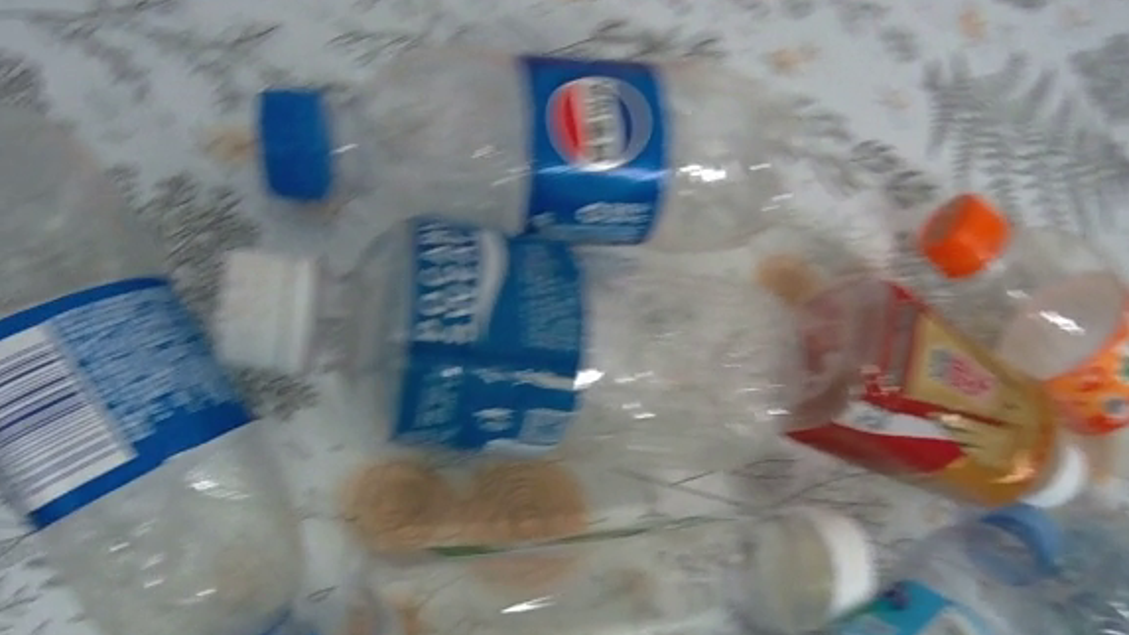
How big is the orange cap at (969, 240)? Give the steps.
Physical span ≈ 3.0 cm
Opposite edges: (938, 210), (990, 261)
Span in the image = √((990 - 938)² + (261 - 210)²) = 73 px
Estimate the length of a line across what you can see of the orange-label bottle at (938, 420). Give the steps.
Physical span ≈ 5.3 cm
Opposite edges: (903, 478), (982, 348)
Span in the image = √((982 - 903)² + (478 - 348)²) = 152 px
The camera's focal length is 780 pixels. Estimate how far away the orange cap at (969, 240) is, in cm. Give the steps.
Depth = focal length × physical span / span in the image = 780 × 3.0 / 73 = 32.1 cm
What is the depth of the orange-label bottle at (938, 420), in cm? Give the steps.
Depth = focal length × physical span / span in the image = 780 × 5.3 / 152 = 27.2 cm
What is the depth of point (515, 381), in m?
0.198
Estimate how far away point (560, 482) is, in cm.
26.4
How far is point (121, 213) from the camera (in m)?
0.220
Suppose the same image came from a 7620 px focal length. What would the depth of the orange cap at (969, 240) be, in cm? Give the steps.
Depth = focal length × physical span / span in the image = 7620 × 3.0 / 73 = 313.2 cm
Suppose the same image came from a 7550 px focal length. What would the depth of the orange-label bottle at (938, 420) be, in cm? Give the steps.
Depth = focal length × physical span / span in the image = 7550 × 5.3 / 152 = 263.3 cm
